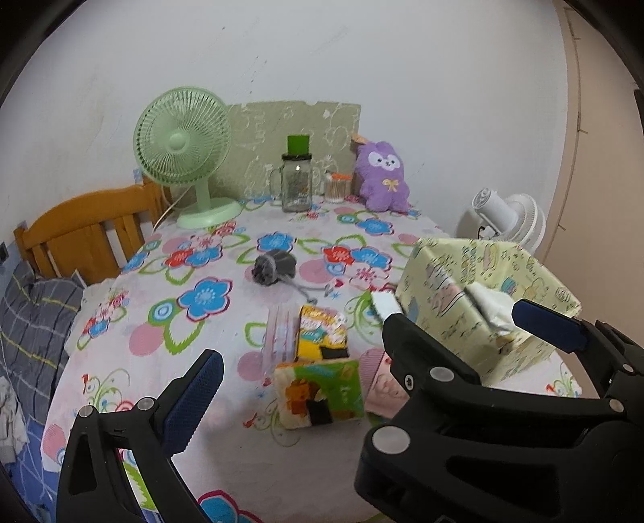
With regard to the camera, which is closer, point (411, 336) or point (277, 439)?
point (411, 336)

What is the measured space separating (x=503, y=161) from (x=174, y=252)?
112.4 cm

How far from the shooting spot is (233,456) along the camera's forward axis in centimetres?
16.0

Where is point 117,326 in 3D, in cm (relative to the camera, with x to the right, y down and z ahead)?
(-29.7, 6.4, 25.8)

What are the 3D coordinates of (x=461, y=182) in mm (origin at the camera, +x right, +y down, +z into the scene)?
(495, -355, 744)

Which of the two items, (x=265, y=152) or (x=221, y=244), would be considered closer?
(x=221, y=244)

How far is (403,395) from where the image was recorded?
0.677 ft

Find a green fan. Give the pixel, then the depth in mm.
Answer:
[181,149], 363 mm

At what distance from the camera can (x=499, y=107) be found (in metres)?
0.564

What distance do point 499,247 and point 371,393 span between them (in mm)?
263

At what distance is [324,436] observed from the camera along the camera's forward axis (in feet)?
0.601

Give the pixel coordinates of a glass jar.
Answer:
(297, 185)

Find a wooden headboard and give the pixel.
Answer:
(89, 225)

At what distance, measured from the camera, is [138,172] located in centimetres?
52.9

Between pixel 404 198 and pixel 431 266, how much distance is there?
1.432 ft

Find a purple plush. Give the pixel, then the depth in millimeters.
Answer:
[384,177], 577 millimeters

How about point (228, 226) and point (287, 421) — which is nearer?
point (287, 421)

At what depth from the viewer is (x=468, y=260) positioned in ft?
0.931

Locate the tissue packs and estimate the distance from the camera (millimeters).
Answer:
(322, 330), 245 millimeters

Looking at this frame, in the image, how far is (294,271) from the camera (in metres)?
0.355

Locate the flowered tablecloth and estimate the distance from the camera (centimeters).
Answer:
[201,298], 32.1 centimeters

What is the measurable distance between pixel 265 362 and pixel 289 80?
2.178ft

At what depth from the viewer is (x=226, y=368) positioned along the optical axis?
0.768 ft
